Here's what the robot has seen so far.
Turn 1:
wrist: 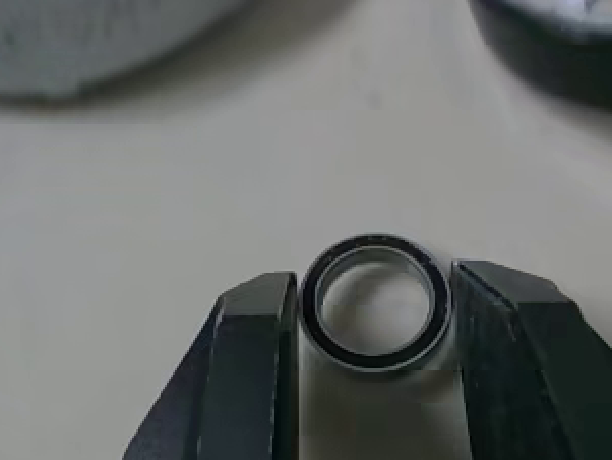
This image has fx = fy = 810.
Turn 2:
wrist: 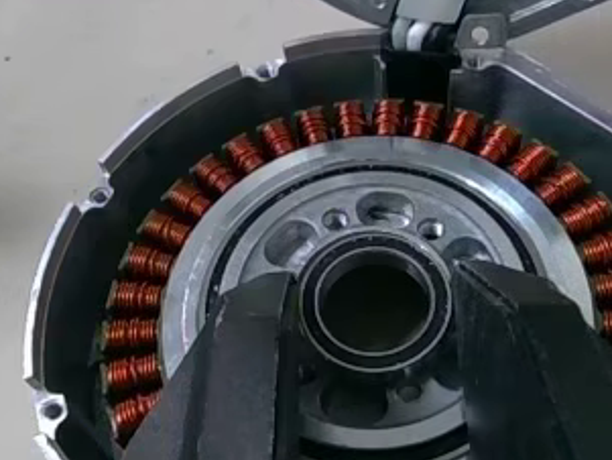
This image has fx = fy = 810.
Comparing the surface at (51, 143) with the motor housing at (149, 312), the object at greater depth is the surface at (51, 143).
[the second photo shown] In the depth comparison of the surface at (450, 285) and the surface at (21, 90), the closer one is the surface at (450, 285).
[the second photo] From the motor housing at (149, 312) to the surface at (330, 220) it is 31mm.
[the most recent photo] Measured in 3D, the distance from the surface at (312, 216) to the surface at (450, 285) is 21mm.
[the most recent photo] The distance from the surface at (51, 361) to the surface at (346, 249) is 43mm.
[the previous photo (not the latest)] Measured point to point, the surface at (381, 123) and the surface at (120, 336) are 54mm apart.
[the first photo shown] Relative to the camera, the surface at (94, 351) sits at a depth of 117mm.
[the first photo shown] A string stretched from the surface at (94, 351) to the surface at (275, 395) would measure 53mm.
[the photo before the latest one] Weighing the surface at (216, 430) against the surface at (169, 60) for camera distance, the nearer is the surface at (216, 430).
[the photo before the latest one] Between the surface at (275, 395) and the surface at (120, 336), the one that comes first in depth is the surface at (275, 395).
